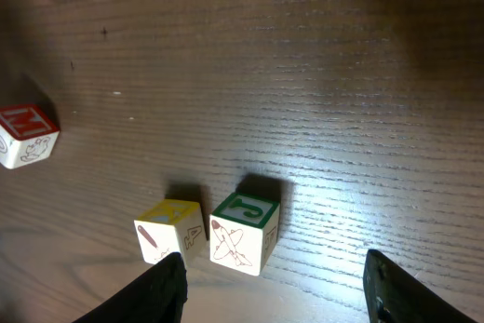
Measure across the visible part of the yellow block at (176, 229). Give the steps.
Physical size ≈ 3.9 cm
Opposite edges: (138, 237), (203, 224)
Size in pixels = sqrt((203 - 138)^2 + (237 - 224)^2) = 66 px
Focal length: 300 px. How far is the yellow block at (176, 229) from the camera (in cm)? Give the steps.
Depth = focal length * physical size / size in pixels = 300 * 3.9 / 66 = 17.7 cm
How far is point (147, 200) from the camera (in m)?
0.210
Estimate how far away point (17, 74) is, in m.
0.213
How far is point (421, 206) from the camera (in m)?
0.145
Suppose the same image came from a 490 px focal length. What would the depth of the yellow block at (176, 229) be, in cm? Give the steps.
Depth = focal length * physical size / size in pixels = 490 * 3.9 / 66 = 29.0 cm
